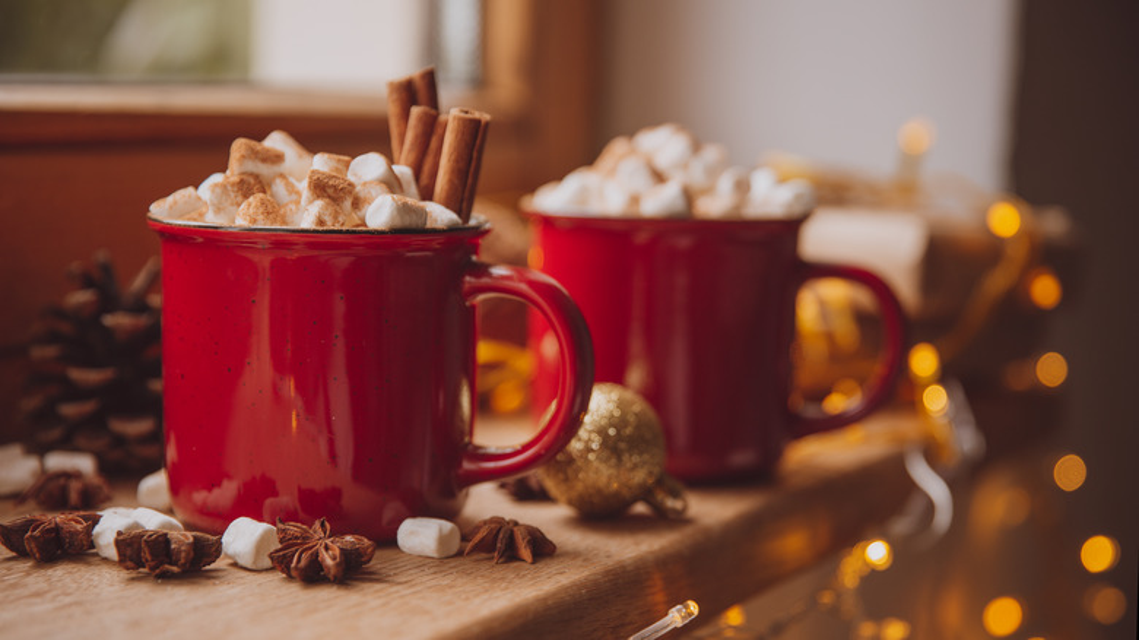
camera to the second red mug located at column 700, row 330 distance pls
20.3 inches.
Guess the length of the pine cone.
2.6 inches.
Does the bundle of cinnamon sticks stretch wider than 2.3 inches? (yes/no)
No.
